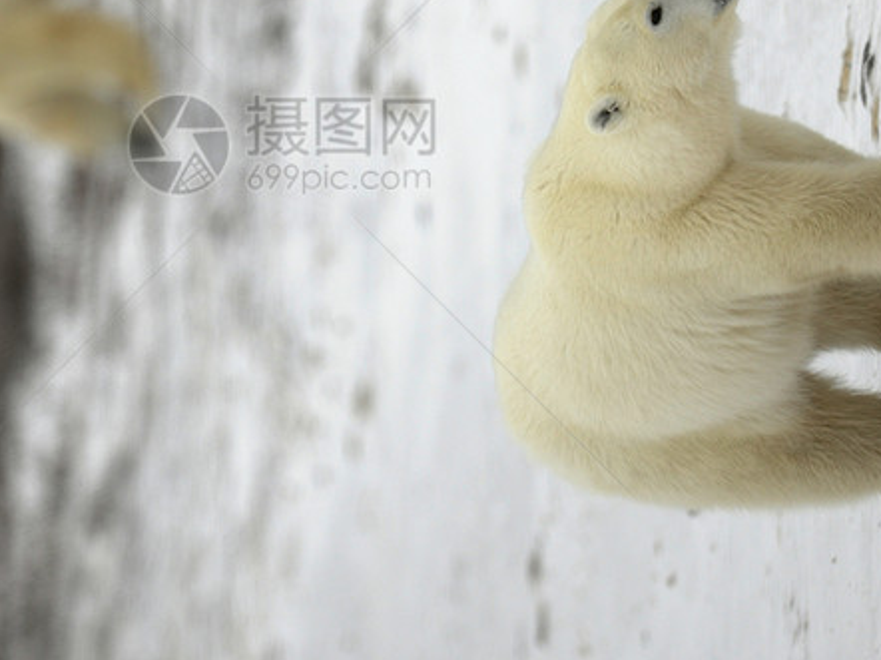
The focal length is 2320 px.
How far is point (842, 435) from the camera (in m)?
4.855
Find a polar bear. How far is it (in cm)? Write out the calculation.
Location: (728, 276)
Edges: (592, 16), (848, 495)
Span in pixels = sqrt((848 - 592)^2 + (495 - 16)^2) = 543 px
Actual span: about 113.0 cm
Depth = focal length * actual span / span in pixels = 2320 * 113.0 / 543 = 482.8 cm
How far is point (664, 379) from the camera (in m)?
4.855
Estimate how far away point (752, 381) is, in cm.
483.7
